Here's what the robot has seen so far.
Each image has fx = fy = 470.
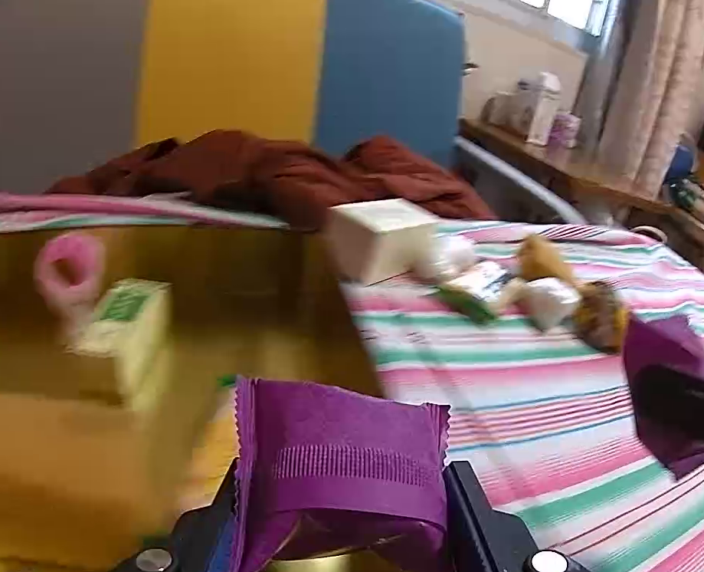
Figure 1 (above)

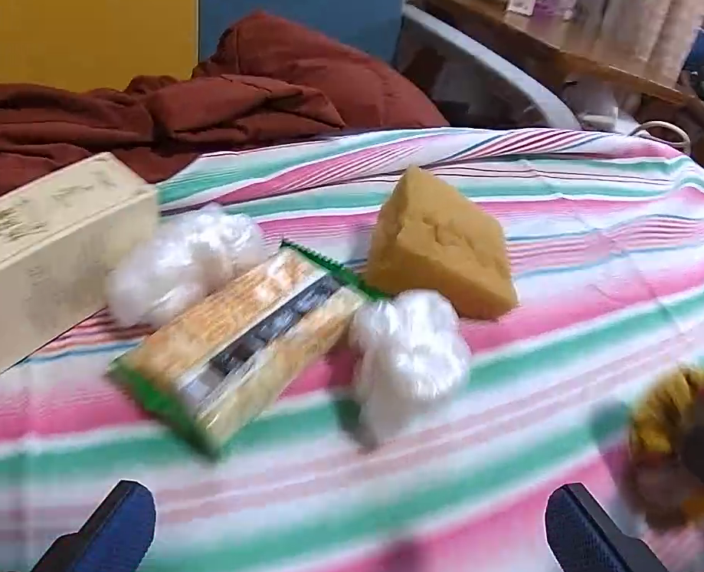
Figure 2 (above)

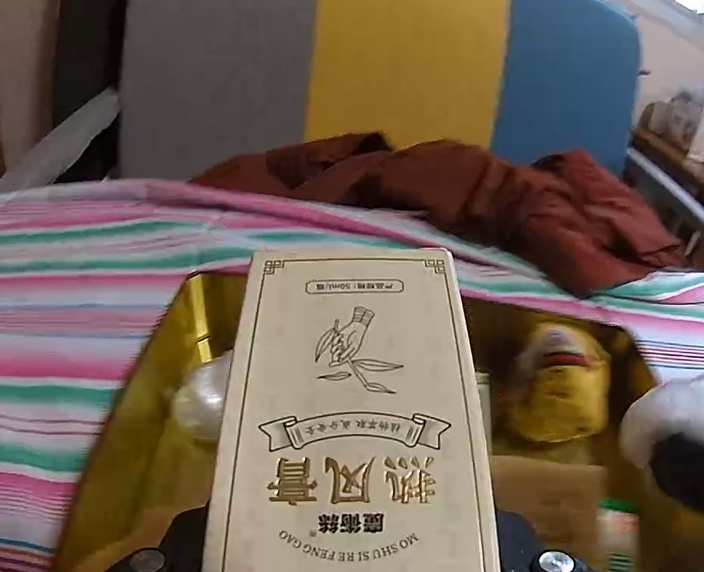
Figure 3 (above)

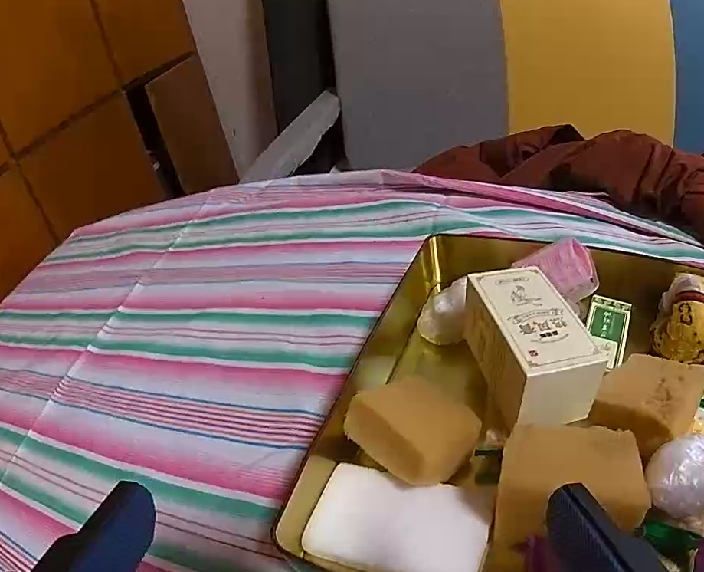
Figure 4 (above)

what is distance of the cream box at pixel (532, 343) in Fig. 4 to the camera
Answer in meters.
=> about 0.237 meters
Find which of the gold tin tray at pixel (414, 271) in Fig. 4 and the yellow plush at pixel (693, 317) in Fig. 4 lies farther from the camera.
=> the gold tin tray
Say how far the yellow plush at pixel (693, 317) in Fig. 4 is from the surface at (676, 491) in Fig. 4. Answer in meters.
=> about 0.136 meters
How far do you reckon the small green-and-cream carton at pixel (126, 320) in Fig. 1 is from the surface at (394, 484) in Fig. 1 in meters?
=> about 0.199 meters
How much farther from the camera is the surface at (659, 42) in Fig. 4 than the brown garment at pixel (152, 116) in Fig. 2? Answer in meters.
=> 0.453 meters
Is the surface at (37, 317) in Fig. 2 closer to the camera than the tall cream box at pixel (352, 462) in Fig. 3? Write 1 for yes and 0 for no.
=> 0
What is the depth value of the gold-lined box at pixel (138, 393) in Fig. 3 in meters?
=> about 0.192 meters
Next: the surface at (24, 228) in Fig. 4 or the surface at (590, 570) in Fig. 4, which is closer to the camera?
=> the surface at (590, 570) in Fig. 4
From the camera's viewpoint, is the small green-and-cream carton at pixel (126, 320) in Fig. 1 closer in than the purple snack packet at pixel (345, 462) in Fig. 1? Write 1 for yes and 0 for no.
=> 0
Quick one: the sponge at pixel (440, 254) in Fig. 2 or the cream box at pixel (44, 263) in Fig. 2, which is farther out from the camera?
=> the sponge
